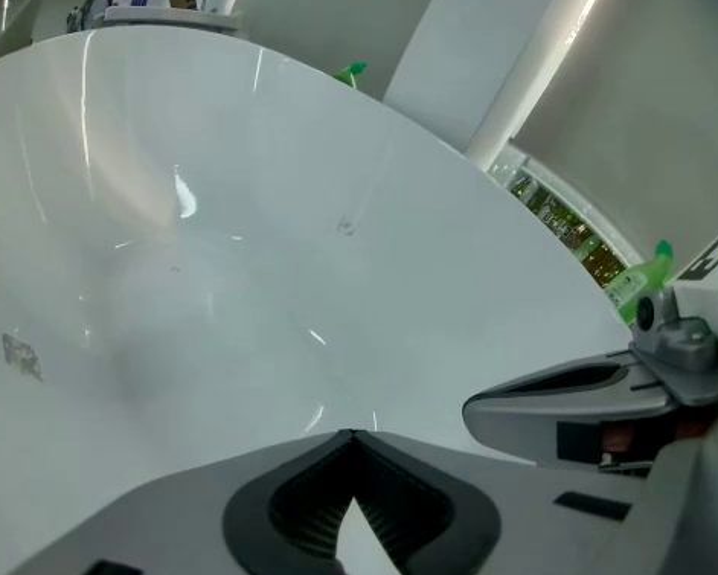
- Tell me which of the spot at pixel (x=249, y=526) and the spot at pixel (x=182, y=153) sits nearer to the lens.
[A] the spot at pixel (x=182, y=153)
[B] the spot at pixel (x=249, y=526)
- B
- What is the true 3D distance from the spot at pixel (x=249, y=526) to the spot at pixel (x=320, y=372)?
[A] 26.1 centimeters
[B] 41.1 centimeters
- B
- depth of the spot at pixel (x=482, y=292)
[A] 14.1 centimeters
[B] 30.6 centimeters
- B
